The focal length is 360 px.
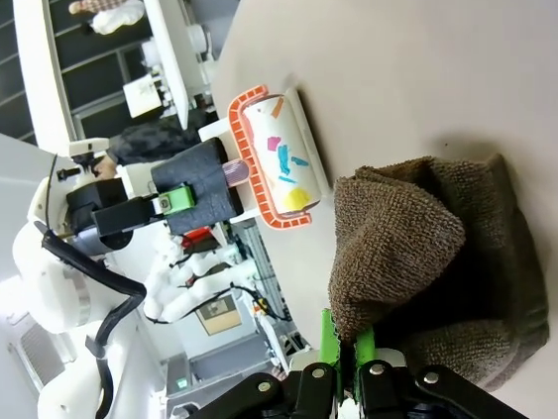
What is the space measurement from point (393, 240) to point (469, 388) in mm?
56

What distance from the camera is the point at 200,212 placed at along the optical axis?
35.2cm

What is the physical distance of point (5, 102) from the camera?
4.717 m

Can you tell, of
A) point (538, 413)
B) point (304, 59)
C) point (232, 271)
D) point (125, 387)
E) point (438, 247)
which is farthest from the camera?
point (125, 387)

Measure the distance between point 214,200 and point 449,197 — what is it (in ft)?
0.802

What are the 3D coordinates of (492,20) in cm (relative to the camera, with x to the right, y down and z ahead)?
(8.6, -7.7, 11.4)

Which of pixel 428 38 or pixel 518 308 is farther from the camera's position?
pixel 428 38

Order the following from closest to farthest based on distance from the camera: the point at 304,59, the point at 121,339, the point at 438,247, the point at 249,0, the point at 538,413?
the point at 438,247
the point at 538,413
the point at 304,59
the point at 249,0
the point at 121,339

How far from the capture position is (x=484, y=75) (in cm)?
13.2

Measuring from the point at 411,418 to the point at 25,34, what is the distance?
7.149m

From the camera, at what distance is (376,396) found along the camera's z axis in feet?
0.276

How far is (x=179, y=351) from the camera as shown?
560.2 cm

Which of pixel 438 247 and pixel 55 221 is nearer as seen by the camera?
pixel 438 247

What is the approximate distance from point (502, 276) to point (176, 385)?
6052 mm

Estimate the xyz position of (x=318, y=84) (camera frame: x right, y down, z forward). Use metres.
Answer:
(0.033, -0.103, 0.284)

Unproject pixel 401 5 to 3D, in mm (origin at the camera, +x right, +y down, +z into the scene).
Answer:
(63, -106, 159)

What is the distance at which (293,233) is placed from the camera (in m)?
0.519

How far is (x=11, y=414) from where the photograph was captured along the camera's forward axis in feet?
5.236

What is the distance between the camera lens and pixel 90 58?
5.299 meters

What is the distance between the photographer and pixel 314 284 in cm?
52.0

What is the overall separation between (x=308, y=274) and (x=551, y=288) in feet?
1.377

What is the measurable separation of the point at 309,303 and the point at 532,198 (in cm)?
49.8

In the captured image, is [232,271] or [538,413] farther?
[232,271]
